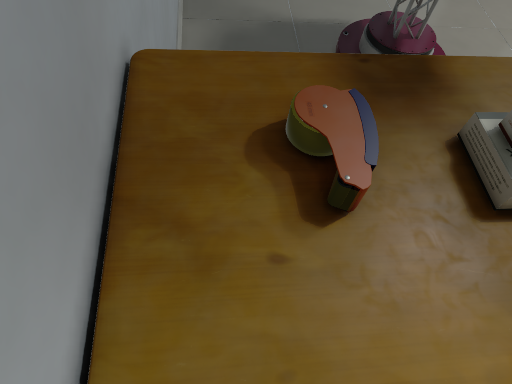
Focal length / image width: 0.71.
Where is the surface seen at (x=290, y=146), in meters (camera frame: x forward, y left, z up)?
(0.545, -0.051, 0.067)

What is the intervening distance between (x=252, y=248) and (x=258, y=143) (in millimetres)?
167

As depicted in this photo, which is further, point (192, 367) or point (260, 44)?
point (260, 44)

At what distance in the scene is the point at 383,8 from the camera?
7.027 ft

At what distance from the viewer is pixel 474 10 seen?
2.22 meters

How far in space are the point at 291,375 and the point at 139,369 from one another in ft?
0.51

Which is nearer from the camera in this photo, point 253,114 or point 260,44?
point 253,114

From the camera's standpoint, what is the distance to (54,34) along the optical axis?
33.3 centimetres

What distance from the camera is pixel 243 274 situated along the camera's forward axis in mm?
434

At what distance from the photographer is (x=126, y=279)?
0.42 m

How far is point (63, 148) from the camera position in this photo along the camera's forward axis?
34.8cm

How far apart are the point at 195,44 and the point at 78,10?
151.7cm

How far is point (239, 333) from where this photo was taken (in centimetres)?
39.9

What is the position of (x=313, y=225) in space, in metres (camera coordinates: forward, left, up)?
(0.478, -0.074, -0.043)

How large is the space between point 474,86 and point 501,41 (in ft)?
6.05

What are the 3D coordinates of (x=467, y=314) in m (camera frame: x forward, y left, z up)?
(0.433, -0.248, -0.144)

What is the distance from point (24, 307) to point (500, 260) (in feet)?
1.73

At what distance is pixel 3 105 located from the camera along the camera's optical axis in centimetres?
24.8

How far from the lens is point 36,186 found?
292 millimetres

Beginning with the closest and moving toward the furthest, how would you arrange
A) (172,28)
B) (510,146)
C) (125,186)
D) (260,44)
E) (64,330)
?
1. (64,330)
2. (125,186)
3. (510,146)
4. (172,28)
5. (260,44)

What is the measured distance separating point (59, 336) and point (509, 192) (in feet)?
1.80

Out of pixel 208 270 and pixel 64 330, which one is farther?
pixel 208 270

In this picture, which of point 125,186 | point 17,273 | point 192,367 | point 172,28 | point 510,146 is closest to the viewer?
point 17,273
